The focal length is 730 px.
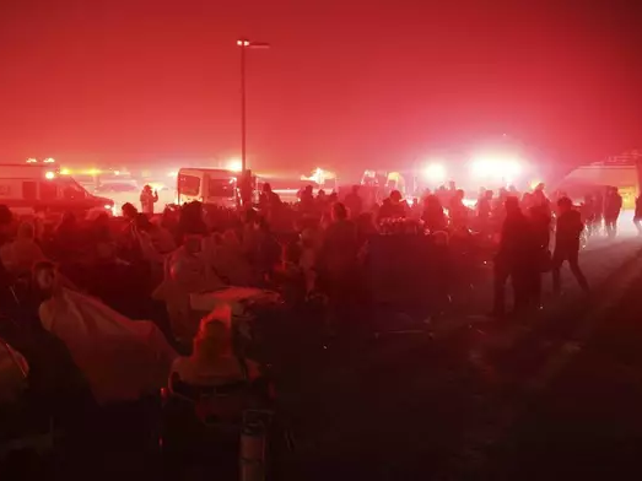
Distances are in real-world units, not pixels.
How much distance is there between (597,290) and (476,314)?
3659 mm

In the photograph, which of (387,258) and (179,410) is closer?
(179,410)

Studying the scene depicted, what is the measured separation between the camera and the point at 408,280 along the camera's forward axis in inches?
355

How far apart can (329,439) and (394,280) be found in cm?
334

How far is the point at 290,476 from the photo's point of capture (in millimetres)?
5242

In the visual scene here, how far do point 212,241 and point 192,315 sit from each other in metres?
1.58

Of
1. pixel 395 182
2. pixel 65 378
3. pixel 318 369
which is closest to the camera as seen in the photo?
pixel 65 378

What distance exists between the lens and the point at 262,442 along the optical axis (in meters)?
4.43

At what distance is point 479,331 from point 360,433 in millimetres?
4366

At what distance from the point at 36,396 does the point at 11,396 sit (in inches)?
13.2

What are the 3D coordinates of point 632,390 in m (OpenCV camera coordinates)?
(3.10, 1.50, 7.36)

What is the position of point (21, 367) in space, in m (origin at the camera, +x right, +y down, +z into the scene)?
(-2.37, 1.01, 5.73)

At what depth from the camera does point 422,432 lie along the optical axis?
20.1 ft

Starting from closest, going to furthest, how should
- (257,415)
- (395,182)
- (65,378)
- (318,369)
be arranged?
(257,415), (65,378), (318,369), (395,182)

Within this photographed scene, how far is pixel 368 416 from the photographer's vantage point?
6532 mm

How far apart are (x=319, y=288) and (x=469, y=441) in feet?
12.6

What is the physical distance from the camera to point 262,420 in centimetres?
470

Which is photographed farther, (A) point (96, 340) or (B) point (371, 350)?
(B) point (371, 350)

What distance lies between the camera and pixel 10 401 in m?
5.73

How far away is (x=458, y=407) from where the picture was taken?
267 inches

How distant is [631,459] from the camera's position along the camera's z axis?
560 cm

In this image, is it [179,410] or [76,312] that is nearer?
[179,410]

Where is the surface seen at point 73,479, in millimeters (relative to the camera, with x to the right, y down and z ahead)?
(-1763, 1698, 5158)
